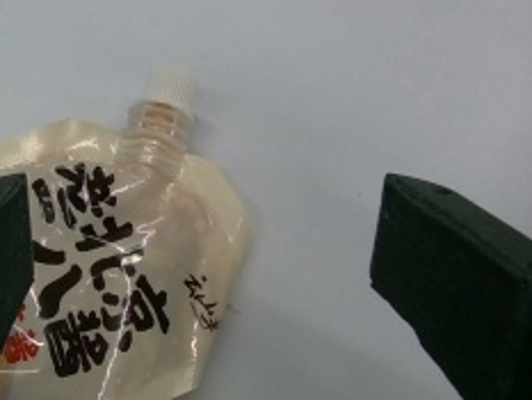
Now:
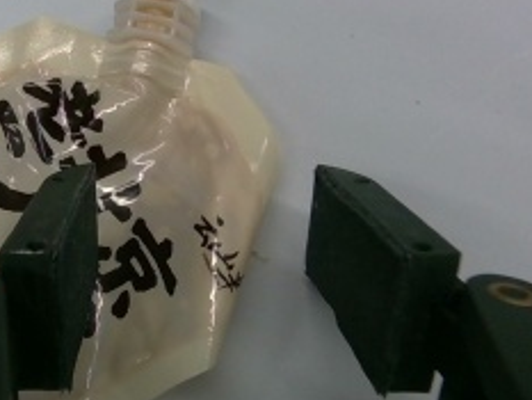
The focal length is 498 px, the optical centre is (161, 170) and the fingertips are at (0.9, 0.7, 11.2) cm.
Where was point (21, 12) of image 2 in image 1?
[55, 111]
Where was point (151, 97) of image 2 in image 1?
[154, 181]
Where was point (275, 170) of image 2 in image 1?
[247, 242]
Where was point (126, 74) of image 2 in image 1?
[136, 163]
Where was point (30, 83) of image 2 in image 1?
[61, 166]
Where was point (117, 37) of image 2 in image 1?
[129, 134]
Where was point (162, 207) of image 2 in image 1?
[159, 267]
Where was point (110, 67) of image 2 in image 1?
[123, 157]
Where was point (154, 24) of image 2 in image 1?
[158, 126]
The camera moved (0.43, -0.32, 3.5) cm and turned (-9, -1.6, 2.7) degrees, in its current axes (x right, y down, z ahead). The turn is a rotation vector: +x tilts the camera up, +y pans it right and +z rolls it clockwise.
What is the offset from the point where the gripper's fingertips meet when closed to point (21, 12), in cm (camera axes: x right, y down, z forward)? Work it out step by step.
Same point in image 1: (55, 111)
Lens distortion: small
Corrected for the turn = (55, 111) rotated by (9, 1.6, -2.7) degrees = (62, 35)
Disparity in x = 62 - 21 = 41 px
Pixels from centre = 62 - 161 = -99 px
Depth = (focal length · move right - pixels from centre · move ahead) / disparity = (498 · 0.43 - (-99) · 3.5) / 41 = (214.14 - (-346.5)) / 41 = 560.64 / 41 = 13.7 cm
Right of the camera = (x - centre x) · depth / focal length = (21 - 161) · 13.7 / 498 = -3.9 cm
Down from the camera = (y - centre y) · depth / focal length = (12 - 170) · 13.7 / 498 = -4.3 cm
From the fingertips = (right, down, depth) - fingertips = (-3.9, -4.3, 13.7) - (0.9, 0.7, 11.2) = (-4.8, -5.0, 2.5) cm
Between the fingers? no
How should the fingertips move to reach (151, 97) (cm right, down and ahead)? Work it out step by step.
Same point in image 1: (154, 181)
Lens distortion: small
Corrected for the turn = (154, 181) rotated by (9, 1.6, -2.7) degrees = (167, 102)
Disparity in x = 167 - 151 = 16 px
Pixels from centre = 167 - 161 = 6 px
Depth = (focal length · move right - pixels from centre · move ahead) / disparity = (498 · 0.43 - 6 · 3.5) / 16 = (214.14 - 21) / 16 = 193.14 / 16 = 12.1 cm
Right of the camera = (x - centre x) · depth / focal length = (151 - 161) · 12.1 / 498 = -0.2 cm
Down from the camera = (y - centre y) · depth / focal length = (97 - 170) · 12.1 / 498 = -1.8 cm
From the fingertips = (right, down, depth) - fingertips = (-0.2, -1.8, 12.1) - (0.9, 0.7, 11.2) = (-1.1, -2.5, 0.9) cm
Between the fingers? no
